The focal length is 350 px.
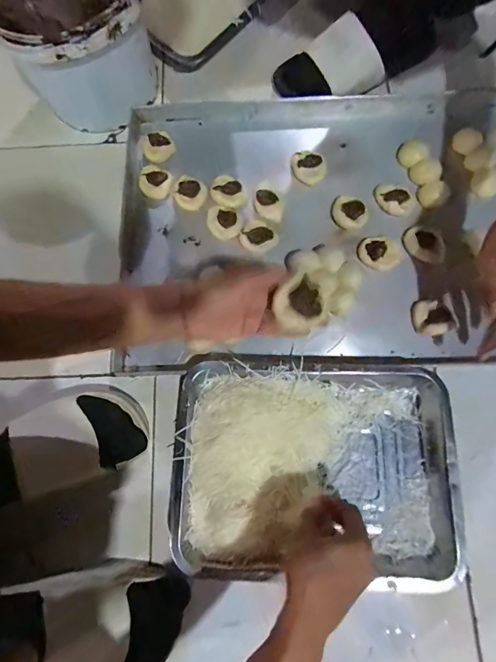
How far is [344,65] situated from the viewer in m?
0.639

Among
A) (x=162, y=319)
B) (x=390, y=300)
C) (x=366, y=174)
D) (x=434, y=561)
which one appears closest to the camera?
(x=162, y=319)

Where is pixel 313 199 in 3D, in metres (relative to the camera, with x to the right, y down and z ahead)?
(0.112, -0.226, 0.601)

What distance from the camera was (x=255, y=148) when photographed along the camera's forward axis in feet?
2.088

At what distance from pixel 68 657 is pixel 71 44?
0.717m

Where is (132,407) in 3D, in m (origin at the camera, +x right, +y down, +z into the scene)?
(-0.160, 0.105, 0.483)

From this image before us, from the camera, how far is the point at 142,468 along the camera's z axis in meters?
0.480

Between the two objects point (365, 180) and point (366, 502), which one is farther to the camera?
point (365, 180)

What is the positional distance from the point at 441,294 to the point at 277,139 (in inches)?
15.09

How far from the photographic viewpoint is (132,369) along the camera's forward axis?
0.508 meters

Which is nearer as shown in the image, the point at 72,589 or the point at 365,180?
the point at 72,589

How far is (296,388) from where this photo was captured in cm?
46.4

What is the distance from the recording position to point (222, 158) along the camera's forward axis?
0.656 m

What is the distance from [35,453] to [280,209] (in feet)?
1.565

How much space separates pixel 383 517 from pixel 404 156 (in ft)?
1.760

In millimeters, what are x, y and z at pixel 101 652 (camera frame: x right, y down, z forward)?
(-158, 346, 378)

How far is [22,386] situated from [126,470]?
0.199m

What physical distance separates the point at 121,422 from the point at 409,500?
0.388m

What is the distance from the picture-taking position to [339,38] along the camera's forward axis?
1.958ft

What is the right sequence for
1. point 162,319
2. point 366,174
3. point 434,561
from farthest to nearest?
point 366,174 → point 434,561 → point 162,319

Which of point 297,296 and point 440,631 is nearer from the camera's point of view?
point 297,296

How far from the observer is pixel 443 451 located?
17.37 inches

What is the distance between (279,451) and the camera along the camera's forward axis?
17.89 inches
